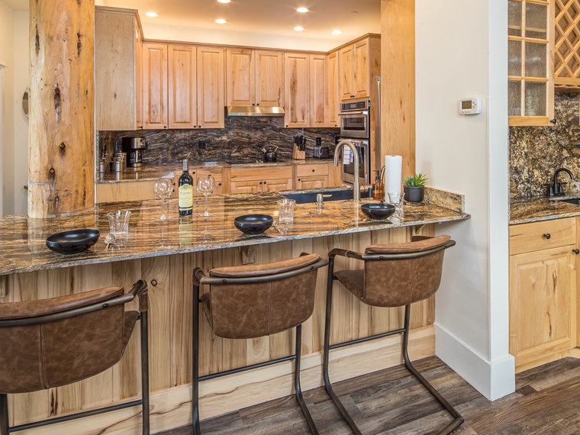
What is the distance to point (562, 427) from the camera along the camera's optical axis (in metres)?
2.03

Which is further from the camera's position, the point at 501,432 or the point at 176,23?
the point at 176,23

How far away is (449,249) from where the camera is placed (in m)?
2.60

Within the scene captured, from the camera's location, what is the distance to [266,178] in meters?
5.82

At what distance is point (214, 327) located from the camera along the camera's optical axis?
1.83 meters

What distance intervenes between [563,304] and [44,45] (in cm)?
325

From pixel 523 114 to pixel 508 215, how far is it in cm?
70

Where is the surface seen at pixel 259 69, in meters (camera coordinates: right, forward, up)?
(-0.39, 6.01, 1.93)

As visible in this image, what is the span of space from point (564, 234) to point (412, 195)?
0.91 meters

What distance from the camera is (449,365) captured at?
8.69 ft

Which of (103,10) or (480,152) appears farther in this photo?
(103,10)

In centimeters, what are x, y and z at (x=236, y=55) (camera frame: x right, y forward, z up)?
(-66, 589, 207)

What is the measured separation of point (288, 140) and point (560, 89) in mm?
3897

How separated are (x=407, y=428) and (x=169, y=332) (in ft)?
4.03

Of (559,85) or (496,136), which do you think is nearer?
(496,136)

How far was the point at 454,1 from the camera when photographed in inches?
95.9

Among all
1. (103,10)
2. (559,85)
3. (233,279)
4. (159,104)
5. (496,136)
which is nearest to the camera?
(233,279)

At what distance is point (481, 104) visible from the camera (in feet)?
7.37

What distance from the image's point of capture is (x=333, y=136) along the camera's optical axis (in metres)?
6.62

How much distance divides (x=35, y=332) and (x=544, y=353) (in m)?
2.59

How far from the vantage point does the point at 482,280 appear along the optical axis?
2358 millimetres

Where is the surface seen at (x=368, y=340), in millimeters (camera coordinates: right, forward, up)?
(449, 2515, -697)

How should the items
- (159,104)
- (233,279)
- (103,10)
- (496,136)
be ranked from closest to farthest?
(233,279)
(496,136)
(103,10)
(159,104)
